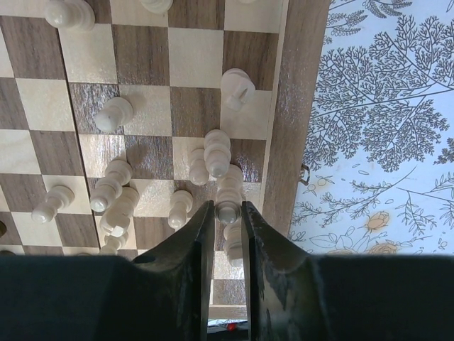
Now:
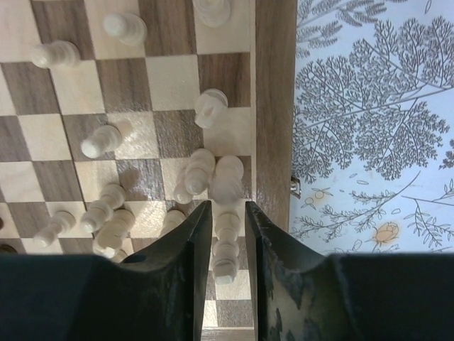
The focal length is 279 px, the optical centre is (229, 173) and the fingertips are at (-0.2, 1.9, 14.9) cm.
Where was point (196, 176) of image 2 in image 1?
[219, 158]
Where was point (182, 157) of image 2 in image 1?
[196, 137]
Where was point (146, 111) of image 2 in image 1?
[163, 86]
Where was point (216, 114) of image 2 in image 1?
[248, 97]
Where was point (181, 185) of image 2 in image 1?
[199, 166]
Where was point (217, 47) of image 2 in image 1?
[245, 25]
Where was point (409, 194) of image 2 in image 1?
[403, 186]
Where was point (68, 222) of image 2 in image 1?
[67, 197]
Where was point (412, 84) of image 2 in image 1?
[423, 82]
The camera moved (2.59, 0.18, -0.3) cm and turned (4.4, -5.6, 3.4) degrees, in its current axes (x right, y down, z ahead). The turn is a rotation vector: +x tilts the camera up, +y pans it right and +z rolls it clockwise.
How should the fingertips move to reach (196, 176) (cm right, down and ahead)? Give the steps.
In image 1: (219, 158)
Lens distortion: small
Corrected for the turn = (219, 158) rotated by (-4.4, 5.6, -3.4) degrees = (246, 179)
Parallax in x = 246 − 196 = 50 px
Pixels from centre = 246 − 229 = 17 px
Depth = (focal length × move right − pixels from centre × move ahead) ÷ parallax = (279 × 2.59 − 17 × (-0.3)) ÷ 50 = (722.61 − (-5.1)) ÷ 50 = 727.71 ÷ 50 = 14.6 cm
Right of the camera = (x − centre x) × depth ÷ focal length = (196 − 229) × 14.6 ÷ 279 = -1.7 cm
Down from the camera = (y − centre y) × depth ÷ focal length = (176 − 173) × 14.6 ÷ 279 = 0.2 cm
Offset = (right, down, depth) − fingertips = (-1.7, 0.2, 14.6) − (-0.2, 1.9, 14.9) = (-1.5, -1.7, -0.3) cm
Would the fingertips close on that exact spot? maybe
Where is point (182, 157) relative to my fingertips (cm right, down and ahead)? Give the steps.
In image 1: (196, 137)
Lens distortion: small
Corrected for the turn = (196, 137) rotated by (-4.4, 5.6, -3.4) degrees = (222, 160)
Parallax in x = 222 − 182 = 40 px
Pixels from centre = 222 − 229 = -7 px
Depth = (focal length × move right − pixels from centre × move ahead) ÷ parallax = (279 × 2.59 − (-7) × (-0.3)) ÷ 40 = (722.61 − 2.1) ÷ 40 = 720.51 ÷ 40 = 18.0 cm
Right of the camera = (x − centre x) × depth ÷ focal length = (182 − 229) × 18.0 ÷ 279 = -3.0 cm
Down from the camera = (y − centre y) × depth ÷ focal length = (157 − 173) × 18.0 ÷ 279 = -1.0 cm
Offset = (right, down, depth) − fingertips = (-3.0, -1.0, 18.0) − (-0.2, 1.9, 14.9) = (-2.8, -2.9, 3.1) cm
Would the fingertips close on that exact spot? no
